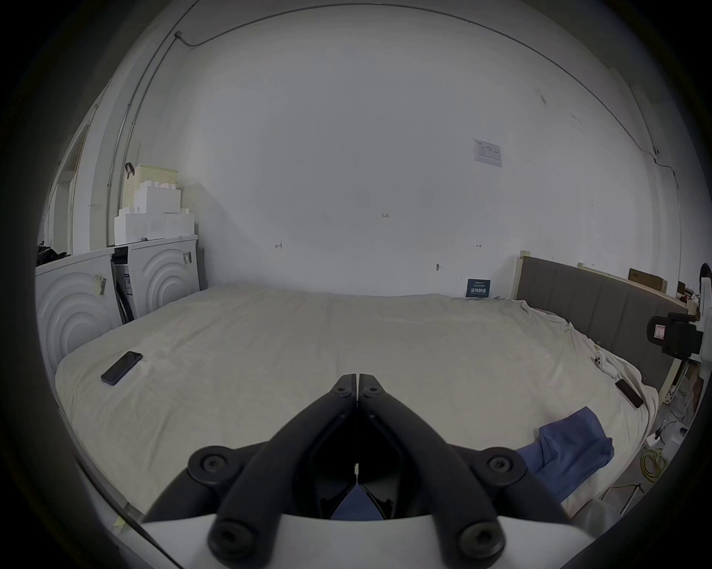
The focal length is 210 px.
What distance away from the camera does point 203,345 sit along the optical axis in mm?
526

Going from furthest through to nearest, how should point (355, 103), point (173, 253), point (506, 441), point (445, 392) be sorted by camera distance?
point (355, 103), point (173, 253), point (445, 392), point (506, 441)

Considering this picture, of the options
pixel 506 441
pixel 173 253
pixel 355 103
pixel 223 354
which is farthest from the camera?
pixel 355 103

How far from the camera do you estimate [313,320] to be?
796 mm

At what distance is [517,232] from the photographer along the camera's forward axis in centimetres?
112.8

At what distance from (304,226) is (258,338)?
787mm

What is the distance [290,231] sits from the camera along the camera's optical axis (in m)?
1.21

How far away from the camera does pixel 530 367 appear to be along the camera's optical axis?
0.46m

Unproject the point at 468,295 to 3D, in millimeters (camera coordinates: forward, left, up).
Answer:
(1249, -730, -68)

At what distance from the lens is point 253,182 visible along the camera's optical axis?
1146 millimetres

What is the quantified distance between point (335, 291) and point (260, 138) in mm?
1142

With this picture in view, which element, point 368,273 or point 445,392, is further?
point 368,273

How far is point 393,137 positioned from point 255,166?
0.88m

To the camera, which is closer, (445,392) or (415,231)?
(445,392)

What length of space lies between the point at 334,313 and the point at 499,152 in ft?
4.80

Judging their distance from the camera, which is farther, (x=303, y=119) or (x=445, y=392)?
(x=303, y=119)

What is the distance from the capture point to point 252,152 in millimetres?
1095

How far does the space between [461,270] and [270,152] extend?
4.698 feet

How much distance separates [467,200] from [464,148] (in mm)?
347

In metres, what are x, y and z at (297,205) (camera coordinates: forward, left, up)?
(1.176, 0.353, 0.479)

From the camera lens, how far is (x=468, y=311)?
0.93 metres

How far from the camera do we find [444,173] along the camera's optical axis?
108.4cm

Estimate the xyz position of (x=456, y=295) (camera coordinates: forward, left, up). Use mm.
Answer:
(1254, -640, -67)
